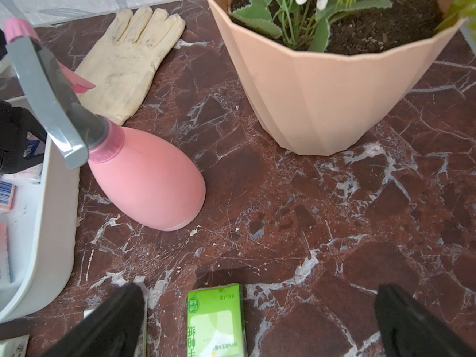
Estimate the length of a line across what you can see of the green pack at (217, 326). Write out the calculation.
Real size: about 5.2 cm
Edge pixels: (188, 326), (243, 326)
Size in the image = 243 - 188 = 55 px
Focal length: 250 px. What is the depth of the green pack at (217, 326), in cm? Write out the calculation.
Depth = focal length * real size / size in the image = 250 * 5.2 / 55 = 23.6 cm
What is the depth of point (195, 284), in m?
0.270
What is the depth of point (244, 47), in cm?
16.4
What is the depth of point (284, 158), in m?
0.317
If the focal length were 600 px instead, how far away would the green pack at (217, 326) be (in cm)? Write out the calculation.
Depth = focal length * real size / size in the image = 600 * 5.2 / 55 = 56.7 cm
